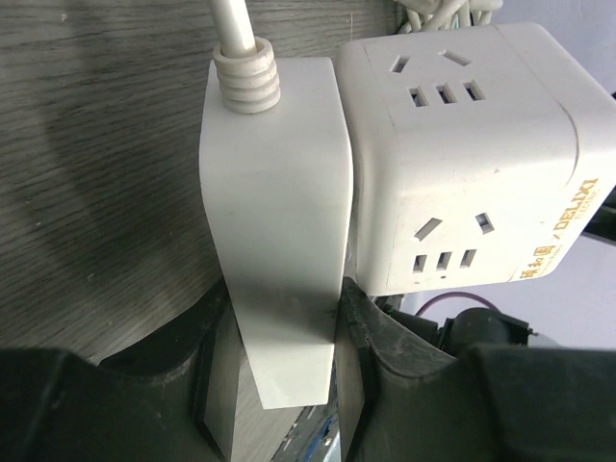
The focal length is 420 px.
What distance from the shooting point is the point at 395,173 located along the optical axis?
0.089 meters

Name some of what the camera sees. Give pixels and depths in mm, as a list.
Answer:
- flat white plug [280, 221]: 92 mm
- white cube socket [471, 144]: 89 mm

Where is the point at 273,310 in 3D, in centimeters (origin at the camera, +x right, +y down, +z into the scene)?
(-1.0, 2.3, 11.8)

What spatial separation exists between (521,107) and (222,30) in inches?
2.63

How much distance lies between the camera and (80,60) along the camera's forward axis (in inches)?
4.03

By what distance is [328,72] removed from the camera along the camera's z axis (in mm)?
99

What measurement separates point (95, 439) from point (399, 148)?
7.4 cm

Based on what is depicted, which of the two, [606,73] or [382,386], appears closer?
[382,386]

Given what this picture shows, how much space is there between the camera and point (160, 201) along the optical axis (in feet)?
0.453

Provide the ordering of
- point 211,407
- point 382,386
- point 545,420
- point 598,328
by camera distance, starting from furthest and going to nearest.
point 598,328 → point 211,407 → point 382,386 → point 545,420

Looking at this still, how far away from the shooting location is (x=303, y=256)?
10.1 centimetres

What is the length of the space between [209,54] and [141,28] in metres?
0.030

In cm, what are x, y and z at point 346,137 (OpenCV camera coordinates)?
(0.8, -1.9, 8.7)

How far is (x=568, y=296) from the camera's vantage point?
66.5 centimetres

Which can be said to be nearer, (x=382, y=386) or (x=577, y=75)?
(x=382, y=386)

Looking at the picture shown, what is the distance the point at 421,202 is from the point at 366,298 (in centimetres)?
3.4

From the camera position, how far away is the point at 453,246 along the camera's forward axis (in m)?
0.108

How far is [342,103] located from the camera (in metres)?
0.094
